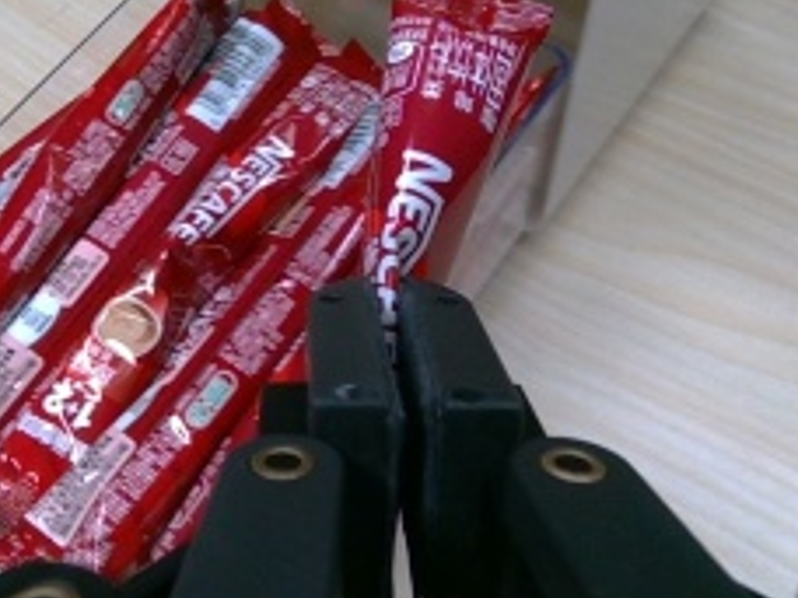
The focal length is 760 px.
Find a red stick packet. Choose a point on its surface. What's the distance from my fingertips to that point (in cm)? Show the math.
Where the fingertips would meet: pixel (366, 327), depth ≈ 11.2 cm
Red stick packet: pixel (92, 141), depth ≈ 19.8 cm
Forward = object depth − fingertip depth = 19.8 − 11.2 = 8.6 cm
Right of the fingertips ≈ -6.4 cm
Down from the fingertips ≈ -4.3 cm
Distance = √(forward² + right² + down²) = √(8.6² + (-6.4)² + (-4.3)²) = 11.6 cm
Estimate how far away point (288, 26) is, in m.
0.22
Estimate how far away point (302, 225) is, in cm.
17.8
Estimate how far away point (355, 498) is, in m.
0.07
